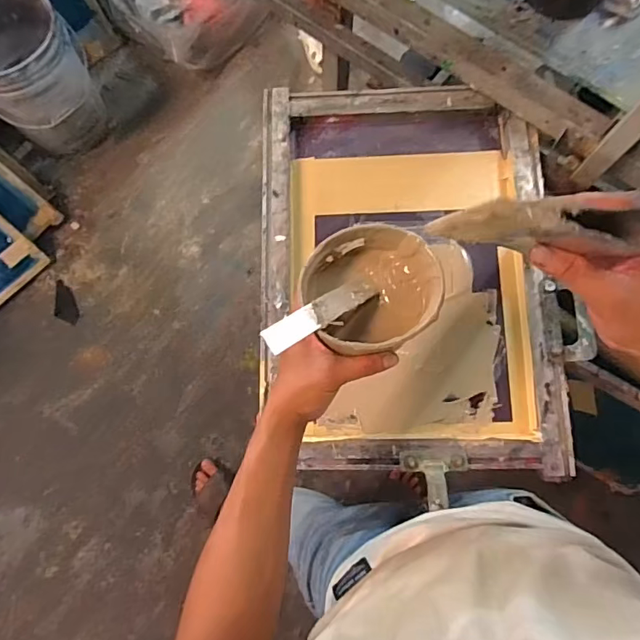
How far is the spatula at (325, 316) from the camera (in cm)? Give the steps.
Edge pixels: (266, 345), (370, 284)
Physical size ~ 10.1 cm
Size in the image = sqrt((370 - 266)**2 + (345 - 284)**2) = 121 px
Focal length ~ 480 px
Depth = focal length * physical size / size in the image = 480 * 10.1 / 121 = 40.1 cm
